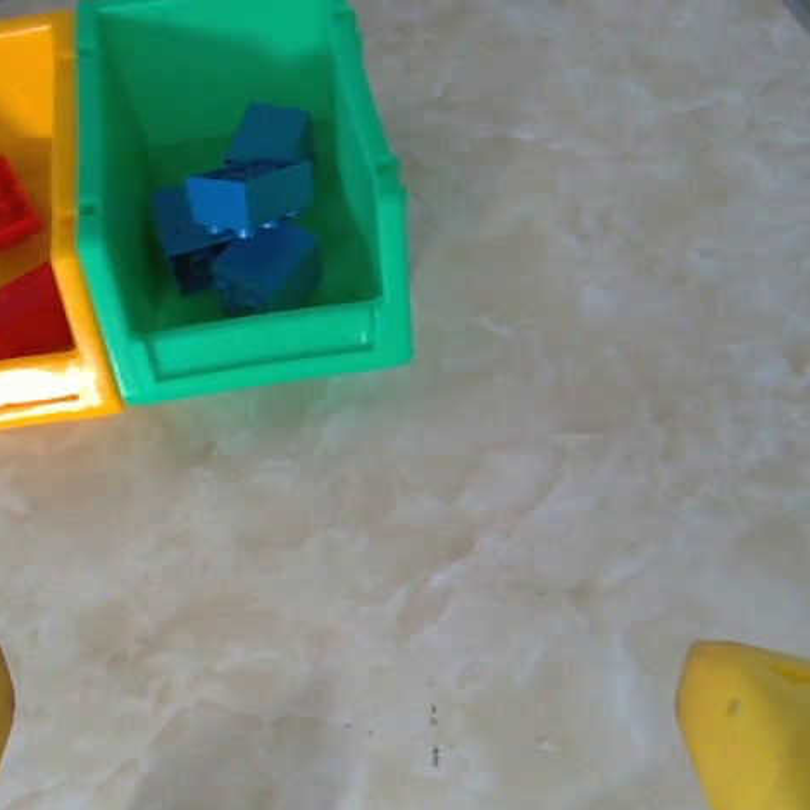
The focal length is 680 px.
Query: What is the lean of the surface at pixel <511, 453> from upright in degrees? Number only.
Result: 90
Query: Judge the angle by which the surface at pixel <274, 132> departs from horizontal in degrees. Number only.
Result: 1
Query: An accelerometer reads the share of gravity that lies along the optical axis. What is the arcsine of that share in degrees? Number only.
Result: 66
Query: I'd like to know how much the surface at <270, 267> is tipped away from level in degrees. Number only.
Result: 3
